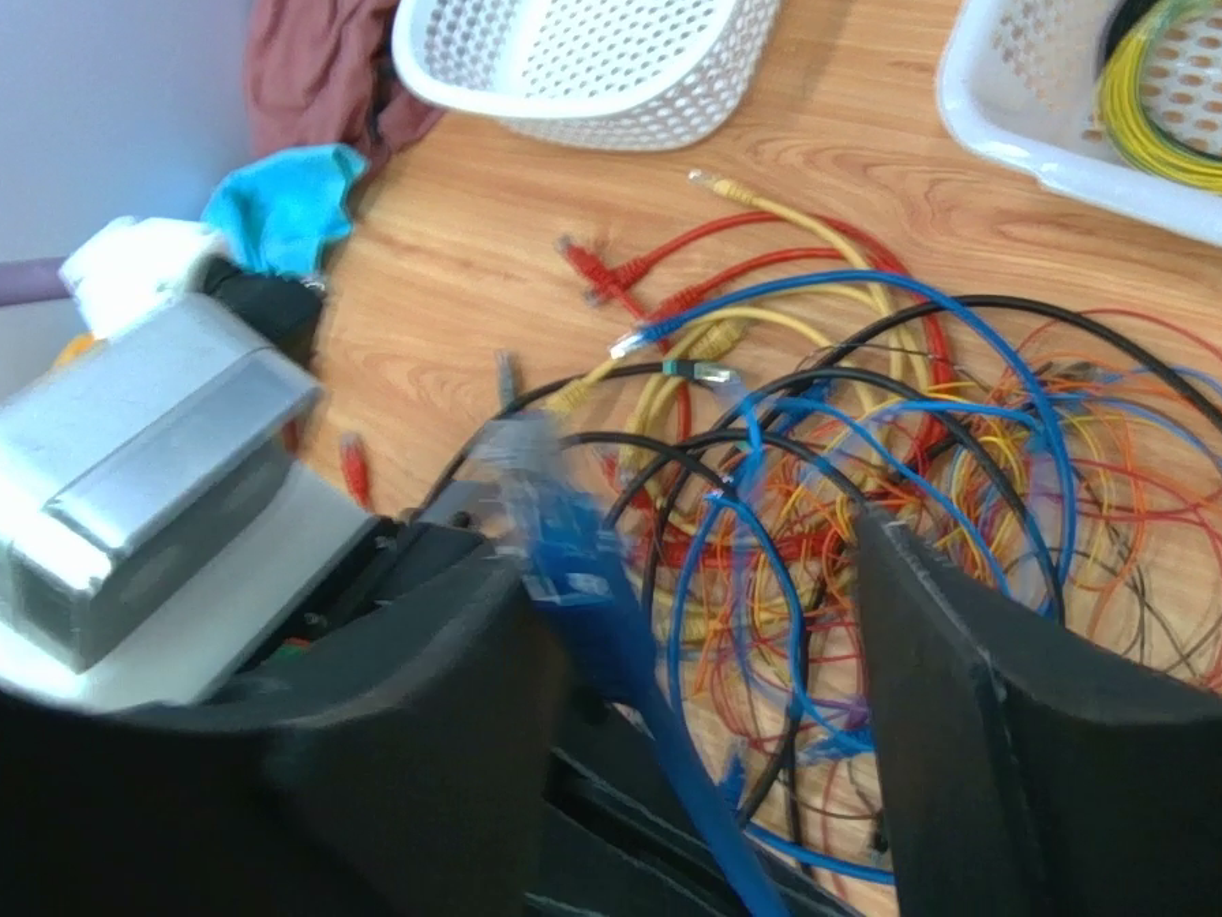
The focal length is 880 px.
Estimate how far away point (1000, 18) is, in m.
0.380
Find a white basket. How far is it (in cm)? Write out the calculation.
Pixel: (576, 34)
Edges: (393, 42), (764, 42)
Size in the image = 764 - 393 = 371 px
Actual size ~ 23.3 cm
Depth = focal length * actual size / size in the image = 880 * 23.3 / 371 = 55.3 cm
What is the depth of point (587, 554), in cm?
10.8
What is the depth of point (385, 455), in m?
0.577
